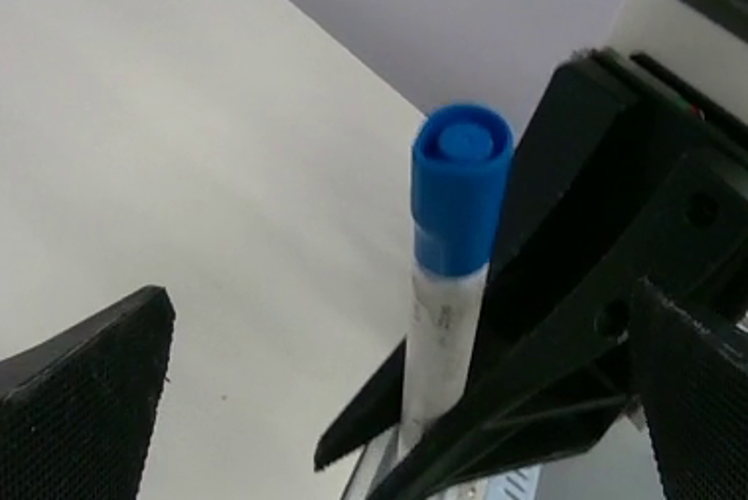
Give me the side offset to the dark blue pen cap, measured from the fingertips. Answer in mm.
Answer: right 11 mm
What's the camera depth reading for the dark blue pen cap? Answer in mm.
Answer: 123 mm
